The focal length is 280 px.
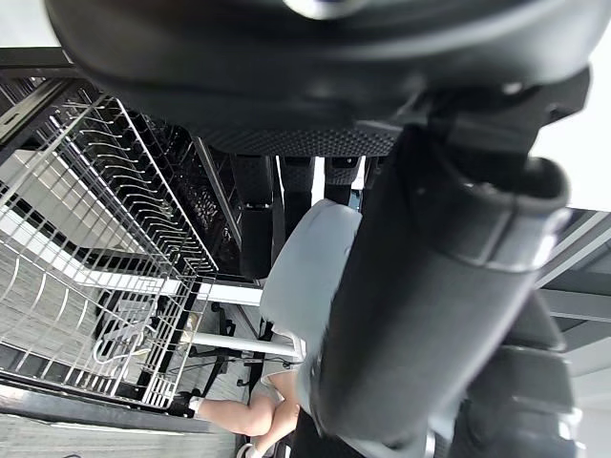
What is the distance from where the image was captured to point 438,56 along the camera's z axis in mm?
39

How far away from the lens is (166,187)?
49.7 centimetres

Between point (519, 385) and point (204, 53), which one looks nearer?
point (204, 53)

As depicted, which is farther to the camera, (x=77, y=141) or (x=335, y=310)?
(x=77, y=141)

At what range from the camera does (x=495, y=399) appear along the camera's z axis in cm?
7.0

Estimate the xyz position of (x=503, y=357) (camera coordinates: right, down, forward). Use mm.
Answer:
(48, 30, 75)

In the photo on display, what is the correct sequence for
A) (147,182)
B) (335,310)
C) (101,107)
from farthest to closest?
1. (147,182)
2. (101,107)
3. (335,310)

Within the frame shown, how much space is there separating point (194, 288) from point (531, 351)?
762 millimetres

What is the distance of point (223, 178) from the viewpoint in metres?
0.45

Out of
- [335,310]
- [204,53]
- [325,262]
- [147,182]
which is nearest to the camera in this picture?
[204,53]

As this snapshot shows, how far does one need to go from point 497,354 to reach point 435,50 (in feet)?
0.24

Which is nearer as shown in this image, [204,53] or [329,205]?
[204,53]

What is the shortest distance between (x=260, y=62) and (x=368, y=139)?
0.05 m

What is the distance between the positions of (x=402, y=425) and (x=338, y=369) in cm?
2.0

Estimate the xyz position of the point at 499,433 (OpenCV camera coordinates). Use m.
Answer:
(0.049, 0.052, 0.076)

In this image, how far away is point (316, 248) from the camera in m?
0.12

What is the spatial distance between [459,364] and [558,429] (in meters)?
0.04

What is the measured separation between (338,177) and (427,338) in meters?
0.10

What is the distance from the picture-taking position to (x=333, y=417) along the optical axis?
6.7 cm

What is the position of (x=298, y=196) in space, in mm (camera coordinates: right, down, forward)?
(-10, -23, 139)

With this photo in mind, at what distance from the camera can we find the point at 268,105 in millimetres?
49

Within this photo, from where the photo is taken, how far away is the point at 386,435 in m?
0.07

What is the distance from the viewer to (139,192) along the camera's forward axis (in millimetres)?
503
